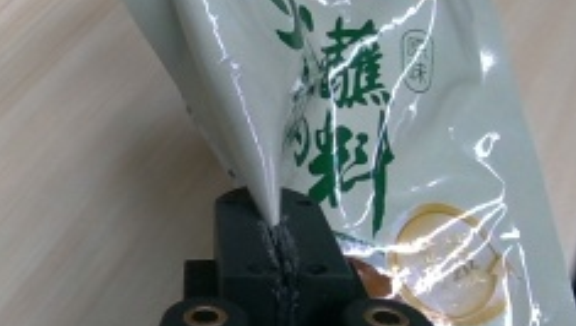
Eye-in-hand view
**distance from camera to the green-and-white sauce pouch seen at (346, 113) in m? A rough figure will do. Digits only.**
0.12

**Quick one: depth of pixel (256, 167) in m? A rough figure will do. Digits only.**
0.10

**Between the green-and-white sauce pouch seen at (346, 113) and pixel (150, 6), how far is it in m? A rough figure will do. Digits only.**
0.05

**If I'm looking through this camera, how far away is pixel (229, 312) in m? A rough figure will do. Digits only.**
0.07

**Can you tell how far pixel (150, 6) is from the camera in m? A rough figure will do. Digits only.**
0.10

